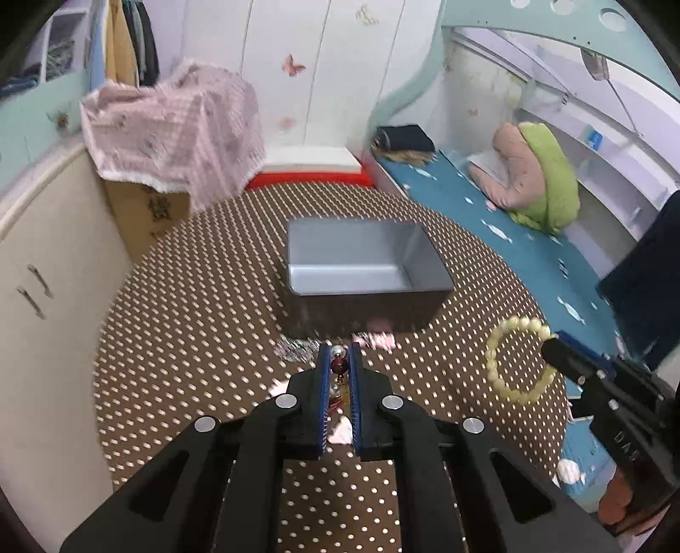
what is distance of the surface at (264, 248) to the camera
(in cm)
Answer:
About 31.7 cm.
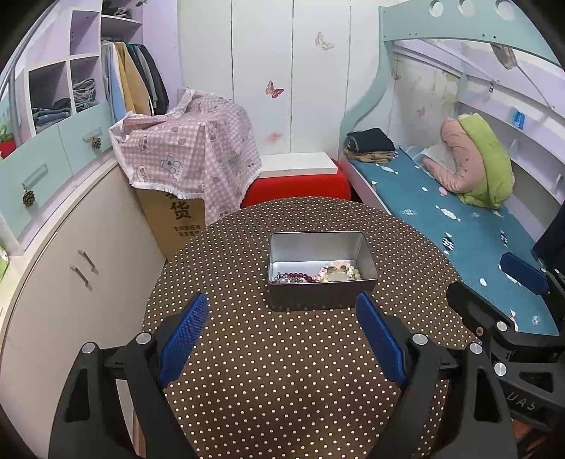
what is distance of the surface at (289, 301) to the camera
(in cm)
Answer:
About 28.5 cm.
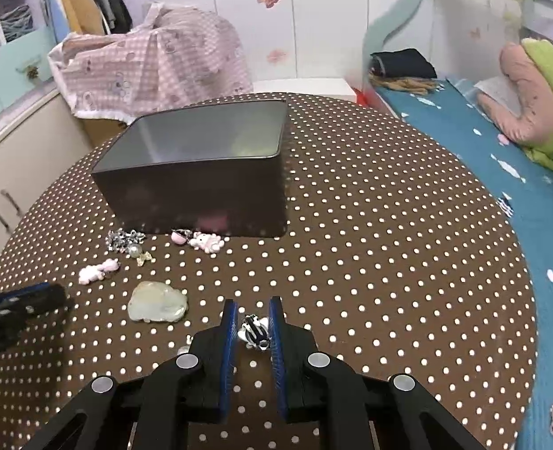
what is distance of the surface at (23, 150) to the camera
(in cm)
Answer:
About 57.8 cm.
